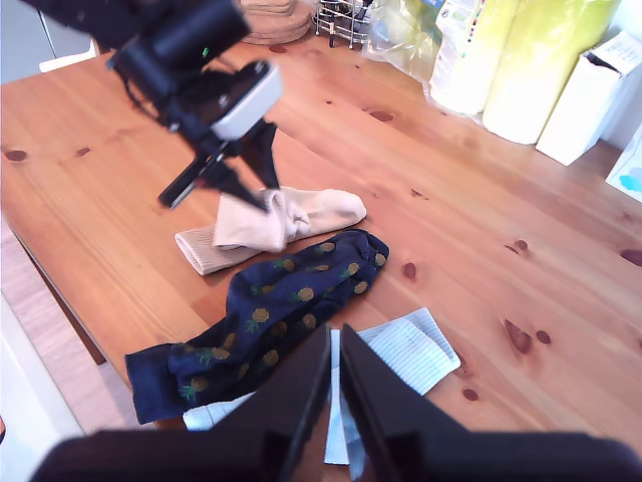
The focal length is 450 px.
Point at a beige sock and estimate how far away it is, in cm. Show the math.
Location: (244, 231)
Opposite edges: (178, 245), (346, 192)
Apparent size = √((346 − 178)² + (245 − 192)²) = 176 px
Real size ≈ 20.8 cm
Depth = focal length × real size / apparent size = 450 × 20.8 / 176 = 53.2 cm
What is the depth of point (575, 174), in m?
0.654
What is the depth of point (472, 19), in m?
0.635
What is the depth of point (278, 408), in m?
0.085
